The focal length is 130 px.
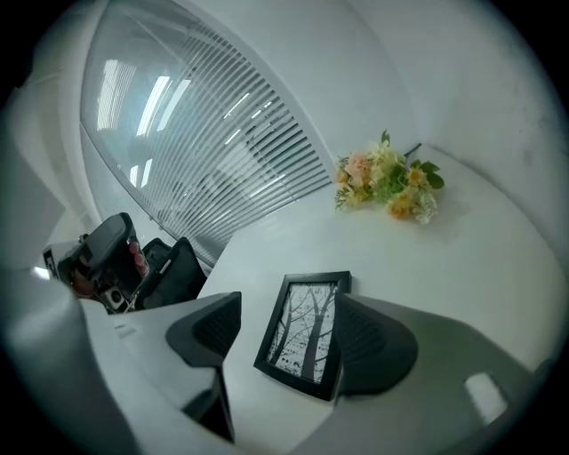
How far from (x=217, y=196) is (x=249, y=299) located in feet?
1.50

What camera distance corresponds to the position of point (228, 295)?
0.08m

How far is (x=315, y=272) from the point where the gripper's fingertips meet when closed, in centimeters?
13.0

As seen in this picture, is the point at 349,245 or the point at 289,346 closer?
the point at 289,346

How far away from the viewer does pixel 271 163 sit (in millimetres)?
420

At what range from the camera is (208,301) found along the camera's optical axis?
6.5cm

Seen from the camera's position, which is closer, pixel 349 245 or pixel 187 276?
pixel 349 245

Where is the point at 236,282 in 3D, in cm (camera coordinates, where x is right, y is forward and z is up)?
(-12.9, 33.7, -15.2)

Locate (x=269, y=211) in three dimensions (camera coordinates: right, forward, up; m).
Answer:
(-0.061, 0.544, 0.062)

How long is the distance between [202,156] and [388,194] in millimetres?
587

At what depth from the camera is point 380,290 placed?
136 millimetres

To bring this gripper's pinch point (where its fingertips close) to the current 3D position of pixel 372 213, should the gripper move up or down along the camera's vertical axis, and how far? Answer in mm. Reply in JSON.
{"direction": "up", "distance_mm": 76}

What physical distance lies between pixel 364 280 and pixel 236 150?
1.630 feet

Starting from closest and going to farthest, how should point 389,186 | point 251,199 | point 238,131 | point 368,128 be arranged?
point 389,186
point 368,128
point 238,131
point 251,199

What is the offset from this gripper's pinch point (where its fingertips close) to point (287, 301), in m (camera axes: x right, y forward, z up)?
(0.012, 0.097, -0.071)

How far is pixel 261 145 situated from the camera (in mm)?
387

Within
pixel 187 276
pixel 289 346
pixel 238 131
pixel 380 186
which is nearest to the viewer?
pixel 289 346

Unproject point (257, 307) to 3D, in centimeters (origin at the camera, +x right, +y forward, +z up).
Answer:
(-5.3, 23.6, -15.8)

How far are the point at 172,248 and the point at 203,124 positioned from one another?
0.66 metres

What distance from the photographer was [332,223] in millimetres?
277

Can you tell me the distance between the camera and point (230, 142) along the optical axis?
15.45 inches

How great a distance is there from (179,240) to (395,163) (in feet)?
3.24

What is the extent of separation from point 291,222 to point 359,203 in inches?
7.53

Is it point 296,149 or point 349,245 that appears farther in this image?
point 296,149

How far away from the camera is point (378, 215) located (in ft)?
0.70

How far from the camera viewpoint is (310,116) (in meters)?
0.31

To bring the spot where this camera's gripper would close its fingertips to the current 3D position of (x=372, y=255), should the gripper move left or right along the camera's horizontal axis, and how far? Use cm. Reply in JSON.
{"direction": "right", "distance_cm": 13.6}
